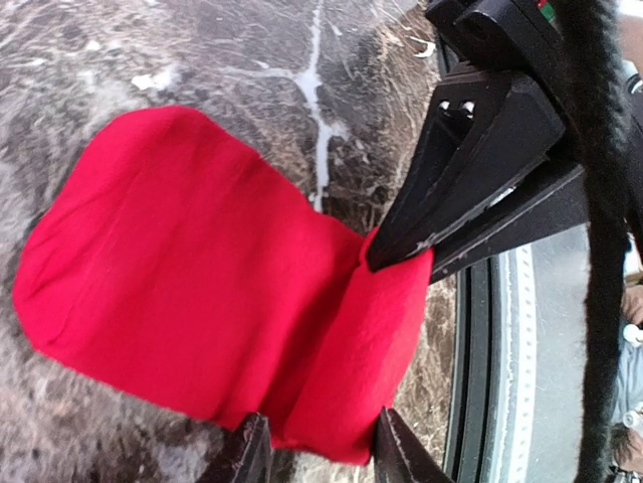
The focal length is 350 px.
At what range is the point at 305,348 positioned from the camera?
0.352 ft

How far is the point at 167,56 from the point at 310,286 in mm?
99

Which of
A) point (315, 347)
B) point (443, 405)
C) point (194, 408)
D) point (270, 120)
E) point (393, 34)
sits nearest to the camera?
point (194, 408)

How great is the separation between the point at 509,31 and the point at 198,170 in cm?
9.4

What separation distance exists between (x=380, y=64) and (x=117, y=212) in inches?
6.88

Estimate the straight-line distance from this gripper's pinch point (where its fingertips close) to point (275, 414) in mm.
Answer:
14

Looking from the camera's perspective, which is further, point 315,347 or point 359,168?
point 359,168

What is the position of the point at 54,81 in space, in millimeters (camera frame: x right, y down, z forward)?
(-83, -52, 80)

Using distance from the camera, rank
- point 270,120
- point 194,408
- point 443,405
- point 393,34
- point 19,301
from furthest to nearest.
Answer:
point 393,34, point 443,405, point 270,120, point 194,408, point 19,301

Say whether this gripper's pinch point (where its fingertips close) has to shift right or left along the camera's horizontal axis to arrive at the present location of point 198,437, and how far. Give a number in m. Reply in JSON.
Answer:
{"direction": "left", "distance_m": 0.035}

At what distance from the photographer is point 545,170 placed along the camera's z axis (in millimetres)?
82

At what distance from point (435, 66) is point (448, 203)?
0.210 metres

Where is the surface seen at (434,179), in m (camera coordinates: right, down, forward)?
(0.043, -0.023, 0.116)

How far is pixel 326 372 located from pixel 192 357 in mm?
38

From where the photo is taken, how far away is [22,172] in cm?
7.2

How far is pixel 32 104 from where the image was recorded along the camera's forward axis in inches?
2.97

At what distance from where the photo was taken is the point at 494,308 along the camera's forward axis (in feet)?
0.663

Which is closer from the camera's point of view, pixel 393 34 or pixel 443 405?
pixel 443 405

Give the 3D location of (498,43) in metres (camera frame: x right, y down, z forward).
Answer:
(0.047, -0.051, 0.069)

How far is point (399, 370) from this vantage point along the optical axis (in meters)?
0.095

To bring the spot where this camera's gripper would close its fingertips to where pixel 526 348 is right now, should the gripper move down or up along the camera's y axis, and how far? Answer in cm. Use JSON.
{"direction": "down", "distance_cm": 2.8}

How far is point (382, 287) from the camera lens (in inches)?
4.19

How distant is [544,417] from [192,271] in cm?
30.1

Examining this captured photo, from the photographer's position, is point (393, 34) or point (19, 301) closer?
point (19, 301)

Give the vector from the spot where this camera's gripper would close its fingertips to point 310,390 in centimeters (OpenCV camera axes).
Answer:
(-0.3, -1.0, 0.2)

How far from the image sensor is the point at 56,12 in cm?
8.2

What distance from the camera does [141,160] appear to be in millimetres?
88
